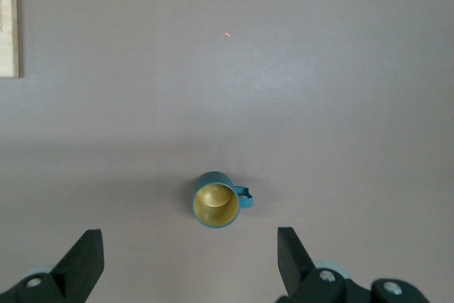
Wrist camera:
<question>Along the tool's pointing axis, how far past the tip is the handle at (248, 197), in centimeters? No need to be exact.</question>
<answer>38 cm ahead.</answer>
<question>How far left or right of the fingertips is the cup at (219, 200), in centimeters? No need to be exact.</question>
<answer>Looks like 3 cm to the right.</answer>
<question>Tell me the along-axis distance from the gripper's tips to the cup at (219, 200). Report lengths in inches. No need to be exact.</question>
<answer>Roughly 17 in ahead of the tips.</answer>
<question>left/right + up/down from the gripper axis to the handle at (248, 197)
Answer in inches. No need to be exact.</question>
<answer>The gripper should go 3 in to the right and 5 in down.</answer>
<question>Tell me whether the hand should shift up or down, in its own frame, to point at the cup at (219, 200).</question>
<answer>In the tool frame, pointing straight at the cup at (219, 200) requires the gripper to move down.</answer>
